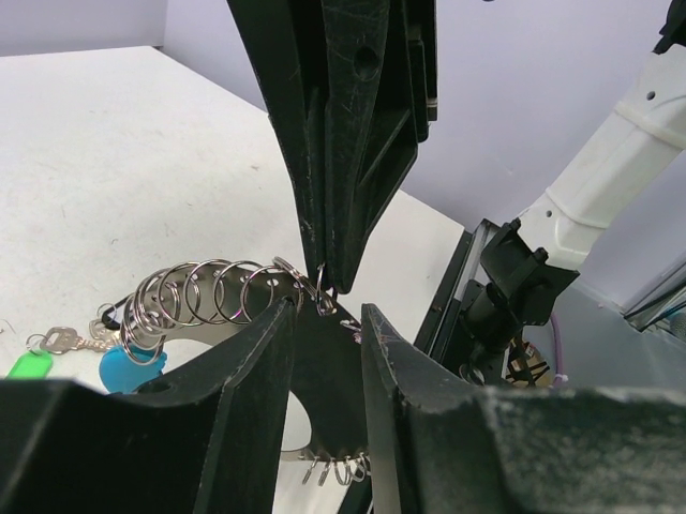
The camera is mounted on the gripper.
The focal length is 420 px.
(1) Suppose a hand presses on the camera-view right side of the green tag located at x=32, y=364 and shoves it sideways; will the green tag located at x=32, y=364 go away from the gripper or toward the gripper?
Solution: Away from the gripper.
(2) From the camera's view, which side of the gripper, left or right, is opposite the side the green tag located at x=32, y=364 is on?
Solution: Right.
